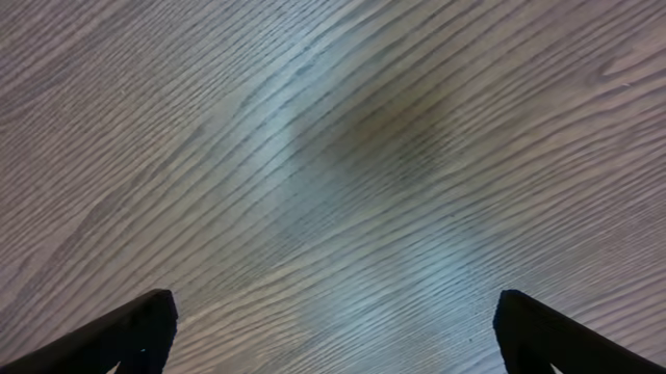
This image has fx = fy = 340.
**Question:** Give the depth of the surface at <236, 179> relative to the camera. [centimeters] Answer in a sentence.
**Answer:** The distance between the lens and the surface at <236, 179> is 25.1 centimeters.

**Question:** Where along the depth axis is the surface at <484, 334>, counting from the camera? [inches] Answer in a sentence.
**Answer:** In this image, the depth of the surface at <484, 334> is roughly 11.1 inches.

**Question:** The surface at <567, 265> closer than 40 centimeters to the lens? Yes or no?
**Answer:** Yes

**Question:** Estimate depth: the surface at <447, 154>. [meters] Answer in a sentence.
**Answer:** The range from the camera to the surface at <447, 154> is 0.238 meters.

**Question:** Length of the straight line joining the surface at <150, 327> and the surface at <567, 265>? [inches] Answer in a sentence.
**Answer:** The distance of the surface at <150, 327> from the surface at <567, 265> is about 11.4 inches.

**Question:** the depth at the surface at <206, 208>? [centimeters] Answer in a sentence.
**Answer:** The z-distance from the camera to the surface at <206, 208> is 25.9 centimeters.

